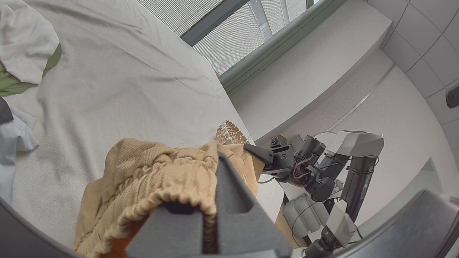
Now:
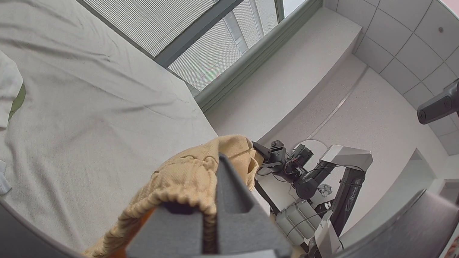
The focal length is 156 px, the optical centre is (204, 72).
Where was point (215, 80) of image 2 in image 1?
[240, 62]
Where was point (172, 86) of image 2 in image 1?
[198, 63]
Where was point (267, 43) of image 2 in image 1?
[295, 28]
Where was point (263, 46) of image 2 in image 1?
[290, 31]
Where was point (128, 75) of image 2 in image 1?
[159, 48]
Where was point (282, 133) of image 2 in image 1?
[301, 122]
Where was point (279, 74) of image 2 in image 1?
[305, 61]
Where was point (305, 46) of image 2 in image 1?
[334, 35]
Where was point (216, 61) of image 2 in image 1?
[242, 43]
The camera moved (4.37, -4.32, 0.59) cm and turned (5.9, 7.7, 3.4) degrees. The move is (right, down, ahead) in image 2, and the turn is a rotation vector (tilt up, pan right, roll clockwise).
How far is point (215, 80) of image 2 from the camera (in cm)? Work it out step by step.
Match in image 1: (240, 62)
Lens distortion: small
Without the rotation = (240, 62) rotated by (-5.9, -7.7, -3.4) degrees = (218, 77)
Parallax in x = 218 - 215 = 3 px, too small to triangulate
Estimated depth ~ 201.9 cm
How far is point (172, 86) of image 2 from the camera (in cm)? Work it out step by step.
Match in image 1: (198, 63)
Lens distortion: small
Without the rotation = (198, 63) rotated by (-5.9, -7.7, -3.4) degrees = (177, 80)
Parallax in y = 80 - 86 = -6 px, too small to triangulate
Estimated depth ~ 127.2 cm
